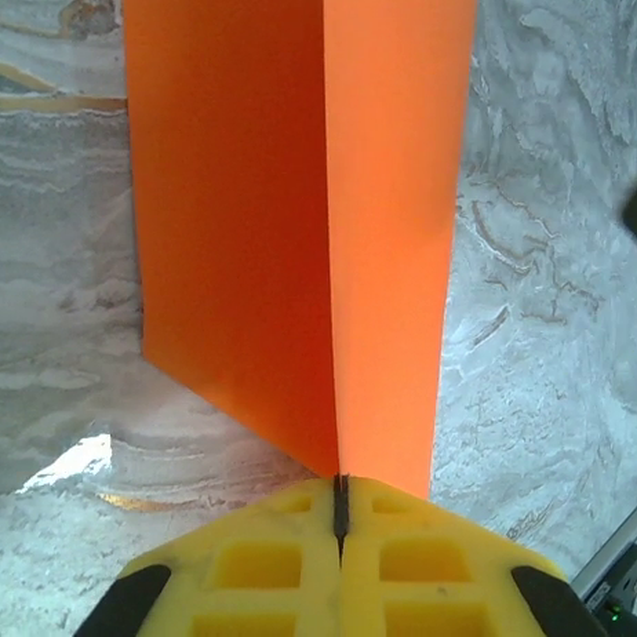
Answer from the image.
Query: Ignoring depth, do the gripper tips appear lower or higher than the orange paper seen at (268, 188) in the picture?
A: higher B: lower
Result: B
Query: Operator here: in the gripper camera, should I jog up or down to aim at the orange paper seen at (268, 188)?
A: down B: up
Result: B
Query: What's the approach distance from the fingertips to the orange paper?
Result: 0.3 inches
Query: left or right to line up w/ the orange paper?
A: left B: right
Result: A
